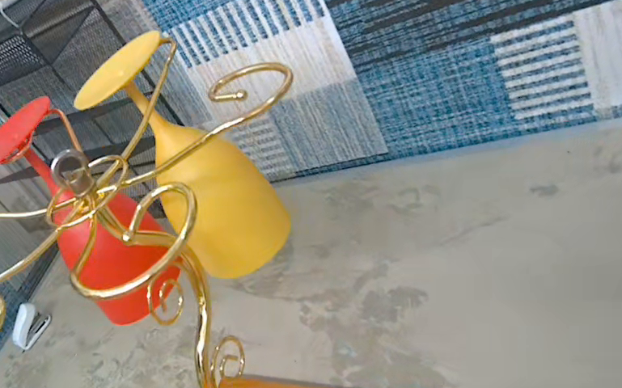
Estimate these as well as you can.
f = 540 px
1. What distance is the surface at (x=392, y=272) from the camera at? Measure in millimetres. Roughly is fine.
Approx. 614 millimetres.
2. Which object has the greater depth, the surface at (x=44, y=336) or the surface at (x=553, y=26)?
The surface at (x=44, y=336).
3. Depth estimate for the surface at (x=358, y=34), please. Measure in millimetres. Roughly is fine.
Approx. 669 millimetres.
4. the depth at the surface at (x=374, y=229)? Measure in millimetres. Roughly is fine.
Approx. 665 millimetres.
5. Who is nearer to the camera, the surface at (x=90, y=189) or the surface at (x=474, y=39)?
The surface at (x=90, y=189).
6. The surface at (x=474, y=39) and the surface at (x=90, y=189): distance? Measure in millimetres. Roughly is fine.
Approx. 486 millimetres.
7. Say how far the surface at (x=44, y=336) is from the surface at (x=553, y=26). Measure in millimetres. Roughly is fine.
Approx. 739 millimetres.
